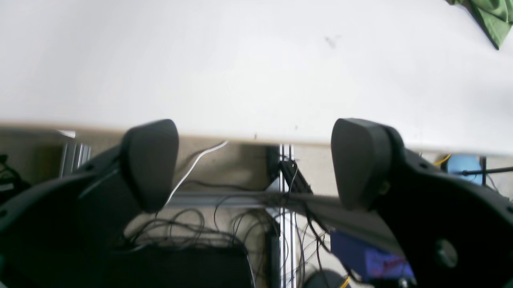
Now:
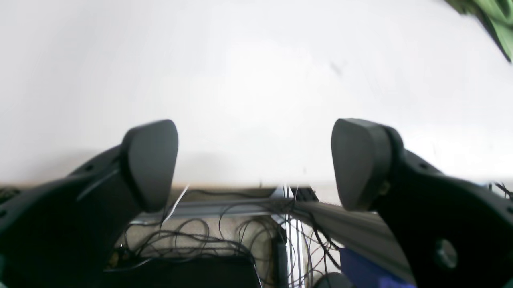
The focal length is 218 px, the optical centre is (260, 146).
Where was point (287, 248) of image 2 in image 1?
[280, 241]
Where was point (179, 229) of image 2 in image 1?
[175, 219]
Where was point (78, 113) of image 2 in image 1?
[92, 68]
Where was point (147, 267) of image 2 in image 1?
[141, 254]
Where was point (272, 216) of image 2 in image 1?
[267, 209]
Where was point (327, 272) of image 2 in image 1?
[321, 266]
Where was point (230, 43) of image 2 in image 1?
[236, 14]
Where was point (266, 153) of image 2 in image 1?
[265, 112]
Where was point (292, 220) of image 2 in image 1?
[287, 213]
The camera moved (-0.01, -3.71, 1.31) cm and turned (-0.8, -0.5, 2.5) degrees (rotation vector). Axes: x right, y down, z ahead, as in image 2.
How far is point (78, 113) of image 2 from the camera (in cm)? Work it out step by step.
Match in image 1: (92, 68)
Lens distortion: small
Without the rotation = (92, 68) rotated by (0.8, 0.5, -2.5) degrees = (91, 72)
Shift in y = 72 − 113 = -41 px
Pixels from centre = 72 − 146 = -74 px
Depth = (focal length × move down − pixels from centre × move ahead) / shift = (218 × (-3.71) − (-74) × 1.31) / (-41) = (-808.78 − (-96.94)) / (-41) = -711.84 / (-41) = 17.4 cm
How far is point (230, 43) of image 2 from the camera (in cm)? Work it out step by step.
Match in image 1: (236, 14)
Lens distortion: small
Without the rotation = (236, 14) rotated by (0.8, 0.5, -2.5) degrees = (232, 11)
Shift in y = 11 − 43 = -32 px
Pixels from centre = 11 − 146 = -135 px
Depth = (focal length × move down − pixels from centre × move ahead) / shift = (218 × (-3.71) − (-135) × 1.31) / (-32) = (-808.78 − (-176.85)) / (-32) = -631.93 / (-32) = 19.7 cm
